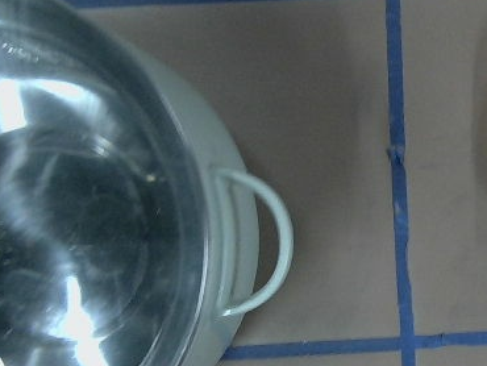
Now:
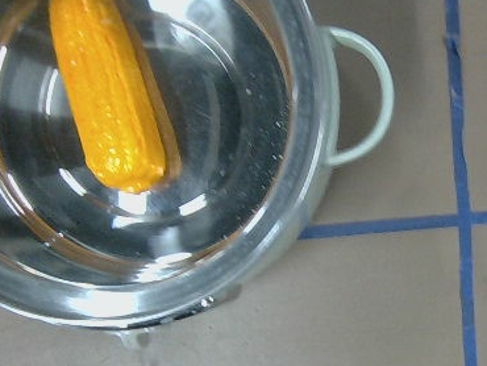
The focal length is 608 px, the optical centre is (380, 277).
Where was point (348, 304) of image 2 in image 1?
out of view
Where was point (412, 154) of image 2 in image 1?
[352, 273]
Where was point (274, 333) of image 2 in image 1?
out of view
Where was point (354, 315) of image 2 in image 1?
out of view
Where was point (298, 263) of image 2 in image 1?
out of view
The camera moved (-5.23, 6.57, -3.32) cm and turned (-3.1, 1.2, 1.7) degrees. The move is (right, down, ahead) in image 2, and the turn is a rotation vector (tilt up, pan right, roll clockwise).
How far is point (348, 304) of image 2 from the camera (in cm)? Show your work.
Same point in image 1: out of view, so can't triangulate
Depth ≈ 46.1 cm
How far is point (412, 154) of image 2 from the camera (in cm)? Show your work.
Same point in image 1: (352, 273)
Lens distortion: small
With the camera's turn undone = (352, 273) rotated by (3.1, -1.2, -1.7) degrees = (339, 241)
Parallax in y = 241 − 154 = 87 px
Pixels from centre = 241 − 277 = -36 px
Depth = (focal length × move down − pixels from centre × move ahead) / parallax = (608 × 6.57 − (-36) × (-3.32)) / 87 = (3994.56 − 119.52) / 87 = 3875.04 / 87 = 44.5 cm
